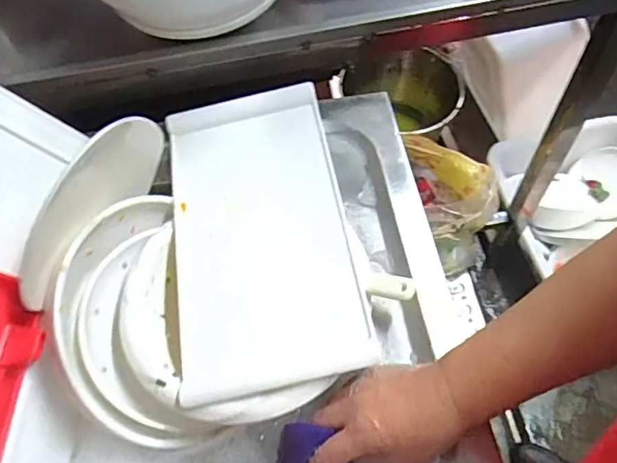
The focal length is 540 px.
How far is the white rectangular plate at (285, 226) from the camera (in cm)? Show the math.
Edge pixels: (217, 103), (283, 388)
Actual span ≈ 29.9 cm
Span in the image = √((283 − 217)² + (388 − 103)²) = 293 px
Distance = focal length × actual span / span in the image = 540 × 29.9 / 293 = 55.1 cm
